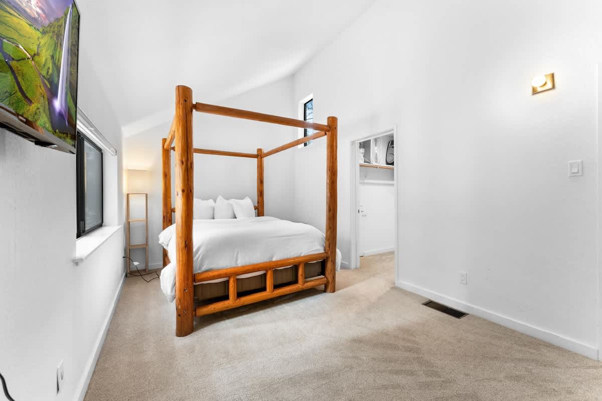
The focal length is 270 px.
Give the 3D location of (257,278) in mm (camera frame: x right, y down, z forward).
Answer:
(-419, 754, 2574)

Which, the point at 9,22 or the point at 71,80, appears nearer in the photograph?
the point at 9,22

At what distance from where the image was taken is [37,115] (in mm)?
747

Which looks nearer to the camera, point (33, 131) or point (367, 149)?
point (33, 131)

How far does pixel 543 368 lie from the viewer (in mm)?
1663

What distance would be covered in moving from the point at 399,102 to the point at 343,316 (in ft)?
8.00

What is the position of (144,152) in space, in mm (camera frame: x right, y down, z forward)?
(-2321, -711, 3955)

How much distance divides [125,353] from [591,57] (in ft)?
12.2

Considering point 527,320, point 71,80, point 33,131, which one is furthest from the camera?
point 527,320

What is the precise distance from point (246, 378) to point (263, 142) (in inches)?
160

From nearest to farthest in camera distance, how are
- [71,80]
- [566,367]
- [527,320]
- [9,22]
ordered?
[9,22]
[71,80]
[566,367]
[527,320]

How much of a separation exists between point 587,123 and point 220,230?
294cm

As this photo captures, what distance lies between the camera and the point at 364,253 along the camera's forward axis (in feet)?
15.7

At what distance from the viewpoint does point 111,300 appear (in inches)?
96.3

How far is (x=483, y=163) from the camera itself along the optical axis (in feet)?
7.73

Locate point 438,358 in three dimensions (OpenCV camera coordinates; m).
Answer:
(0.91, 1.04, 1.76)

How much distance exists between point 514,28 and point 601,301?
6.86 feet

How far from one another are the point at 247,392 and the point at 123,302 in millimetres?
1945

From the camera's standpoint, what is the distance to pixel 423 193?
2893 millimetres

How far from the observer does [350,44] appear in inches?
150

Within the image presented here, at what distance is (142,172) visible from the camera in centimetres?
385

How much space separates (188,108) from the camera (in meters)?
2.09

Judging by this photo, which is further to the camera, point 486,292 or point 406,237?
point 406,237
